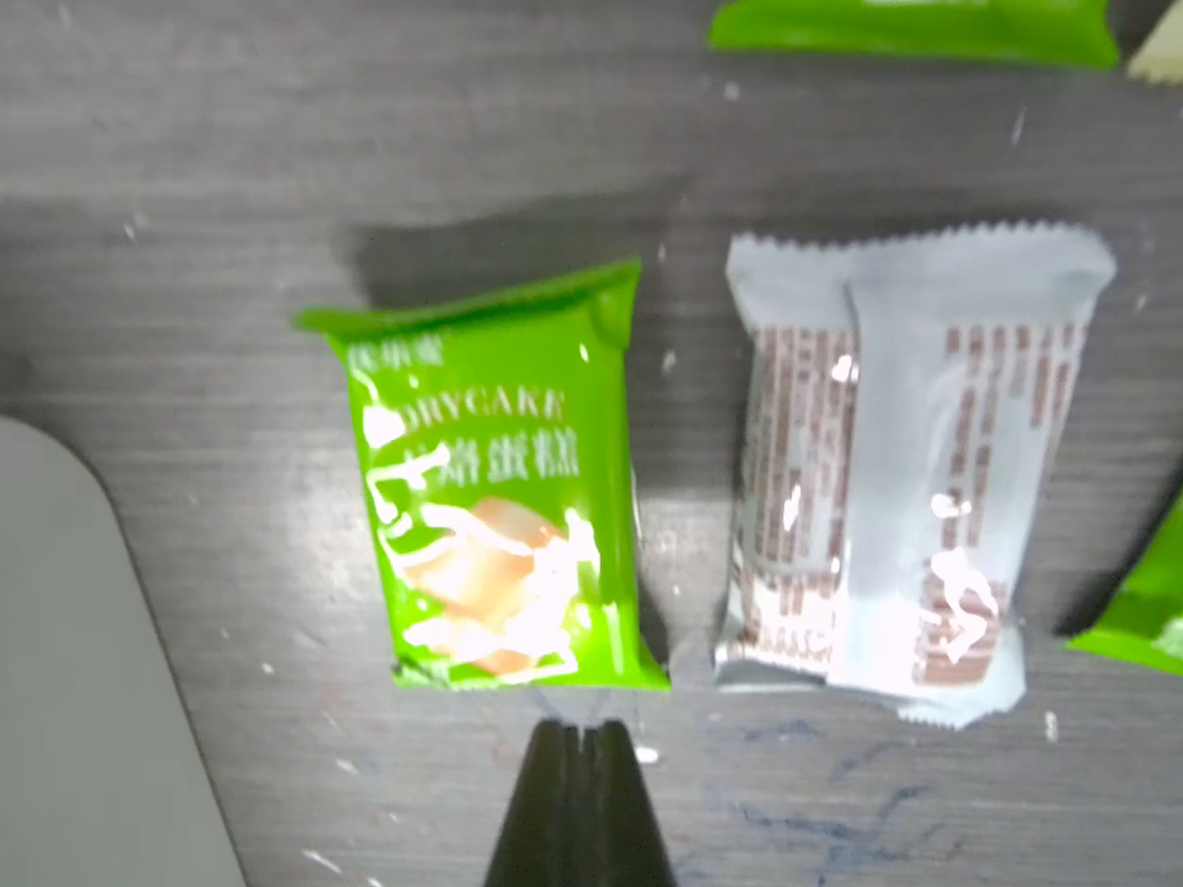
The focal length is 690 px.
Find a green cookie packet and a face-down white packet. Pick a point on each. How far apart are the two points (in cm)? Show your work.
Green cookie packet: at (498, 477), depth: about 10.9 cm
Face-down white packet: at (880, 477), depth: about 10.5 cm
Difference across the image: about 5.9 cm
Depth difference = 10.9 - 10.5 = 0.4 cm
Total distance = sqrt(difference across the image^2 + depth difference^2) = sqrt(5.9^2 + 0.4^2) = 5.9 cm
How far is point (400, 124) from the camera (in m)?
0.109
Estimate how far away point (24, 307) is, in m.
0.123
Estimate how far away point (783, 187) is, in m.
0.108
